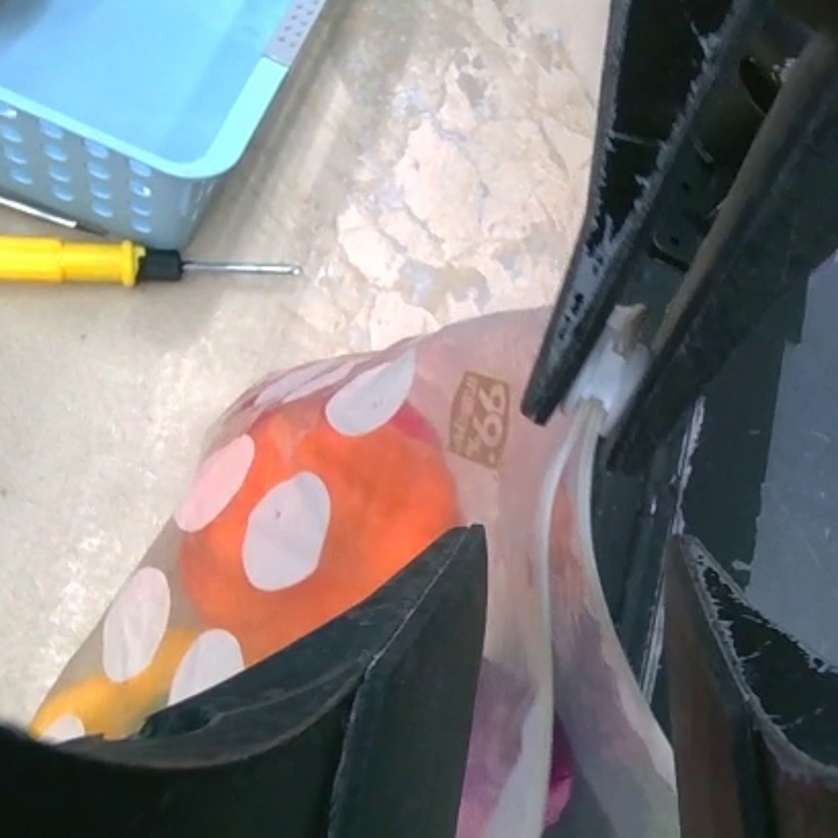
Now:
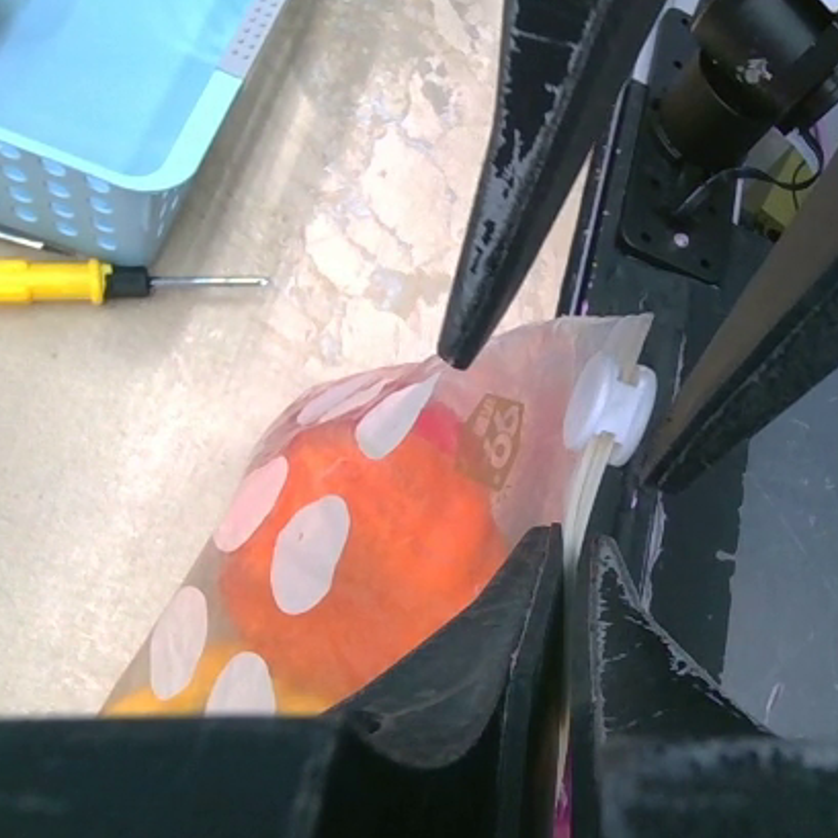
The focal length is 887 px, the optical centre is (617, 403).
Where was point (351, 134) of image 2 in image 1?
[386, 123]
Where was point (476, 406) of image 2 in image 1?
moved
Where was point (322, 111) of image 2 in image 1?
[358, 99]
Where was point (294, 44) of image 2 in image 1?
[332, 29]
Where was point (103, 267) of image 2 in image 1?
[136, 249]
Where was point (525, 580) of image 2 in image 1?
on the gripper
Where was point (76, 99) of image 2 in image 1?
[113, 76]
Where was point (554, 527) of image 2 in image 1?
moved
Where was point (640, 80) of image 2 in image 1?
hidden
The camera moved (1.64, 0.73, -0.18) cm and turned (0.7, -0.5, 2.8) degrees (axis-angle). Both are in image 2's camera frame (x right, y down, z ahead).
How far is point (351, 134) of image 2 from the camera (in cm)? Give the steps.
In image 1: (386, 123)
Lens distortion: small
Corrected for the turn = (386, 123) rotated by (-0.7, 0.5, -2.8) degrees = (382, 147)
Parallax in x = 382 - 351 = 31 px
Pixels from centre = 382 - 617 = -235 px
Depth = (focal length × move right - pixels from centre × move ahead) / parallax = (887 × 1.64 - (-235) × (-0.18)) / 31 = (1454.68 - 42.3) / 31 = 1412.38 / 31 = 45.6 cm
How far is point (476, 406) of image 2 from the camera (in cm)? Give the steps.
In image 1: it moved, so can't triangulate
Depth by eye ≈ 19.6 cm
